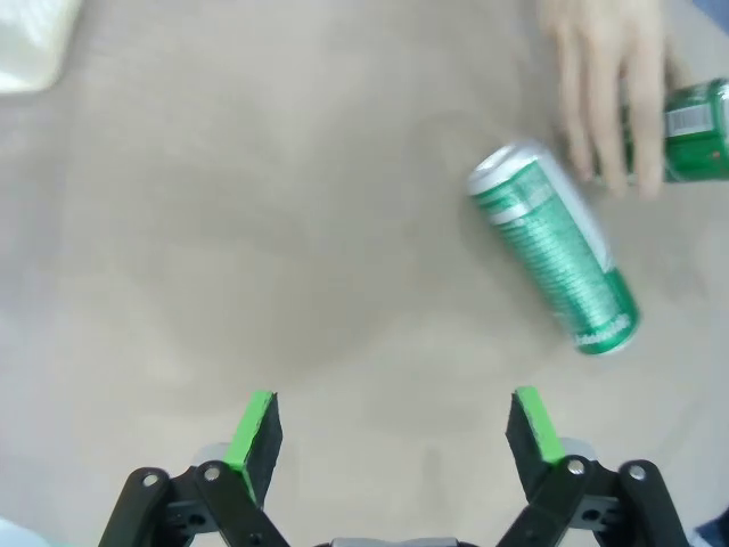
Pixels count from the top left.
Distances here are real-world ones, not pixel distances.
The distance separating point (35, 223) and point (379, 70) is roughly 23.8cm.
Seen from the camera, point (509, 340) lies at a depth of 25.8cm.
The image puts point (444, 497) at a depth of 26.8cm.
